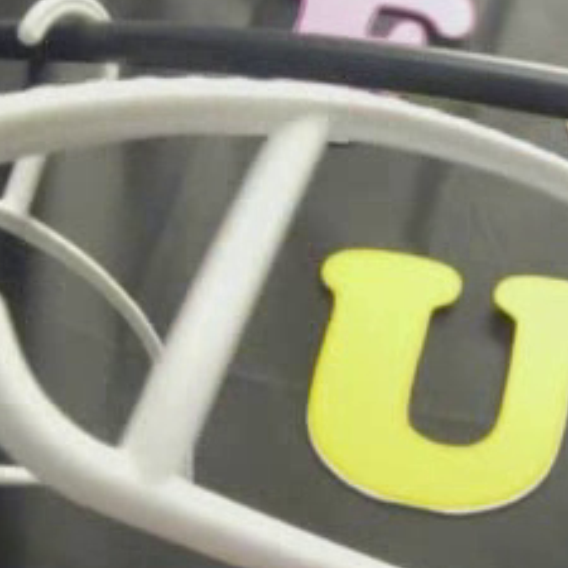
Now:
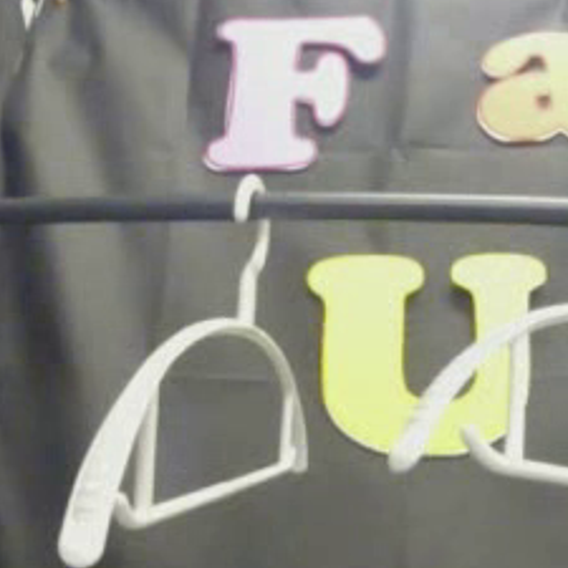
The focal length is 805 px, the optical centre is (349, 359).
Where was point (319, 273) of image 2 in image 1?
[337, 264]
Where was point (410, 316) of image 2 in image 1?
[434, 335]
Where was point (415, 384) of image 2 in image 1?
[422, 417]
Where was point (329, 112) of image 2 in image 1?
hidden
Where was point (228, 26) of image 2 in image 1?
out of view
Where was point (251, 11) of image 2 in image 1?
out of view
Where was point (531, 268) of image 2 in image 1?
out of view
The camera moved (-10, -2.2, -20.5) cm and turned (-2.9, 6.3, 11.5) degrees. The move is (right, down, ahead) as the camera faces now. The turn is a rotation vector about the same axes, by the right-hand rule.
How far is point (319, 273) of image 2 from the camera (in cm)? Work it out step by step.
Match in image 1: (337, 264)
Lens distortion: too large to triangulate
Depth by eye: about 111.1 cm
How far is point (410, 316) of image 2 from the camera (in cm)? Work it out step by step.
Match in image 1: (434, 335)
Lens distortion: small
Corrected for the turn = (434, 335) rotated by (2.9, -6.3, -11.5) degrees = (335, 287)
Shift in x = 335 - 410 = -75 px
Pixels from centre = 335 - 349 = -14 px
Depth = (focal length * move right - pixels from centre * move ahead) / shift = (805 * (-10) - (-14) * (-20.5)) / (-75) = (-8050 - 287) / (-75) = -8337 / (-75) = 111.2 cm
